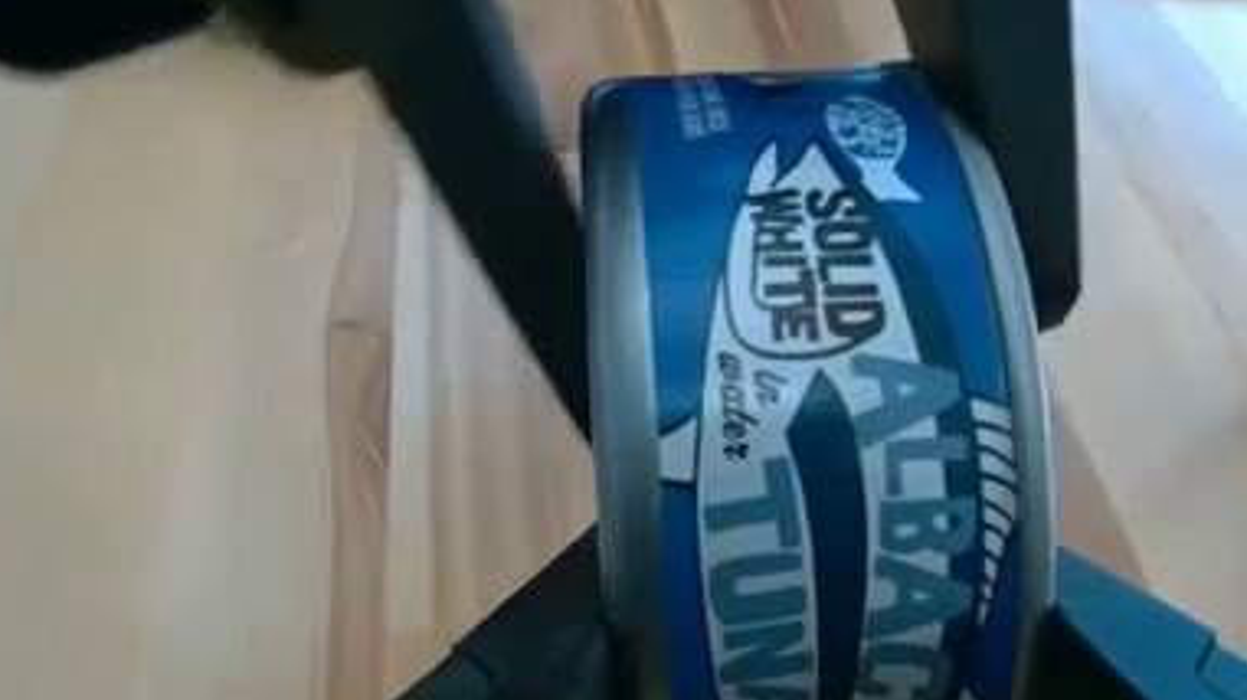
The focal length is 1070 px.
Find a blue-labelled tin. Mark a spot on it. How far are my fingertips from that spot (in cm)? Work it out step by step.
Where the fingertips would meet: at (821, 563), depth ~ 10.9 cm
Blue-labelled tin: at (823, 462), depth ~ 7.8 cm
Forward = object depth - fingertip depth = 7.8 - 10.9 = -3.1 cm
Right of the fingertips ~ -0.3 cm
Down from the fingertips ~ -1.3 cm
Straight-line distance = sqrt(forward**2 + right**2 + down**2) = sqrt((-3.1)**2 + (-0.3)**2 + (-1.3)**2) = 3.4 cm
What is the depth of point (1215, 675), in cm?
7.1
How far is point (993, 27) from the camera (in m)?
0.090
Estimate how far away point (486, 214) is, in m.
0.092
